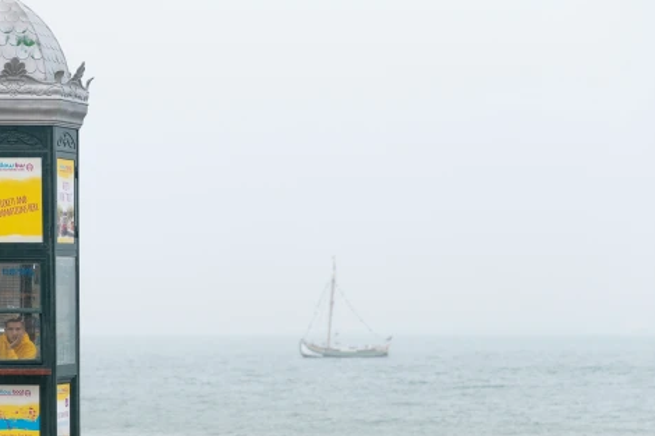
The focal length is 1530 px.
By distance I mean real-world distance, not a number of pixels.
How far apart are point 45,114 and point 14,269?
1.30 metres

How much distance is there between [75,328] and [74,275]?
458mm

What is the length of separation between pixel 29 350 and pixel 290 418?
64.8 metres

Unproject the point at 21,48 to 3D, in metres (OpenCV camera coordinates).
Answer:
(-2.55, -1.42, 12.66)

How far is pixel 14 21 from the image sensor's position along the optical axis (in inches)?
505

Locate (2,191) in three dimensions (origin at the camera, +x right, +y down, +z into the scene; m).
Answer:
(-2.67, -0.22, 12.43)

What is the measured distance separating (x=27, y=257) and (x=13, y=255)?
115mm

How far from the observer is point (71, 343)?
502 inches

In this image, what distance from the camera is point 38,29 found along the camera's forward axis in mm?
12934

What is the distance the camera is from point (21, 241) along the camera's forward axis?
490 inches

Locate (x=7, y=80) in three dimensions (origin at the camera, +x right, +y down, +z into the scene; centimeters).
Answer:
(-261, -113, 1237)

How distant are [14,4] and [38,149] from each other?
4.59 ft

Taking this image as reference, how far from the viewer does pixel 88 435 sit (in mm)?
64504

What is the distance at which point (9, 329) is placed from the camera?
12.5 m

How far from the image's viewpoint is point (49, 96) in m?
12.4

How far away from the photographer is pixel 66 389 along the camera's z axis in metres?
12.7

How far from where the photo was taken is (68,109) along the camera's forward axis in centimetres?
1257

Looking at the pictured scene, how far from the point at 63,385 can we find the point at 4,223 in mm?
1437
